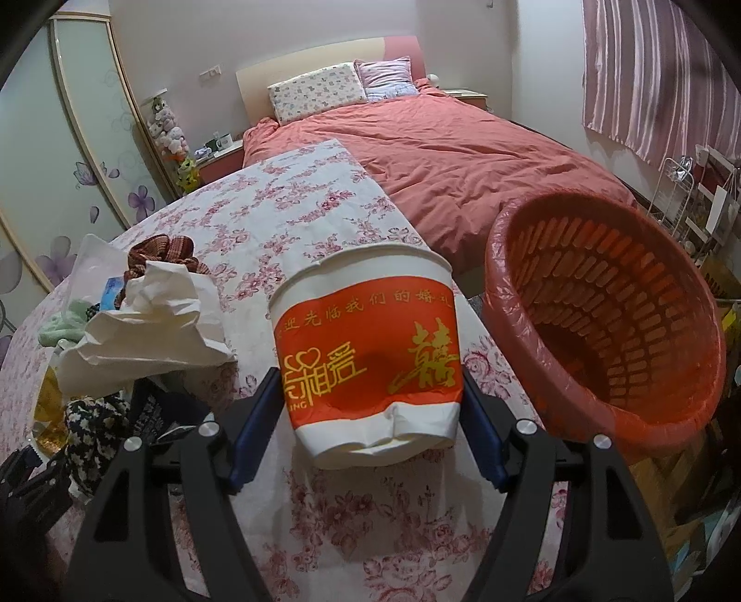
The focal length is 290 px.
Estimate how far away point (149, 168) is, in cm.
157.4
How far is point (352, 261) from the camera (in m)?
0.119
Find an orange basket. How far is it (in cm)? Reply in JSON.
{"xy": [556, 408], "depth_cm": 13.1}
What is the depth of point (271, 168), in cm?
37.2
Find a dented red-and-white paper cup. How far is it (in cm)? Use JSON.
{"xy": [371, 352], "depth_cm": 10.1}
